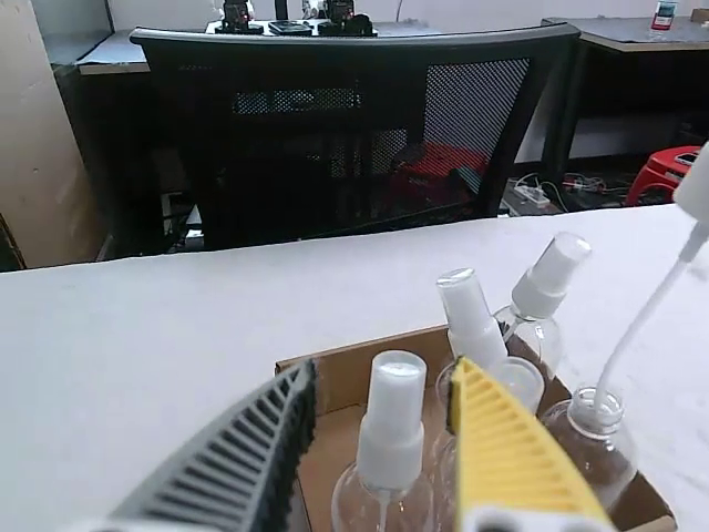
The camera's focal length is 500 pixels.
(1) camera to the point at (76, 499) longer than camera to the point at (407, 299)?
A: Yes
B: No
Solution: B: No
(2) Checking: how far is the point at (358, 311) from my camera right now?
A: 70.2 cm
B: 39.2 cm
C: 21.9 cm
D: 12.3 cm
Solution: B: 39.2 cm
(3) how about the point at (519, 473), is it farther than 20 cm from the camera
A: Yes
B: No
Solution: B: No
(4) How far into the scene is the point at (638, 419), counting from the camera?
A: 13.7 cm
B: 20.9 cm
C: 31.9 cm
D: 9.0 cm
Solution: C: 31.9 cm
(5) So how far is the point at (76, 499) from the point at (358, 311)?
A: 21.5 cm
B: 40.5 cm
Solution: A: 21.5 cm
(6) Could you estimate how far the point at (26, 397) is from the camera?
A: 52.7 cm
B: 31.7 cm
Solution: B: 31.7 cm
(7) What's the depth of the point at (36, 459) in this frame?
A: 28.4 cm
B: 43.3 cm
C: 100.7 cm
D: 66.0 cm
Solution: A: 28.4 cm
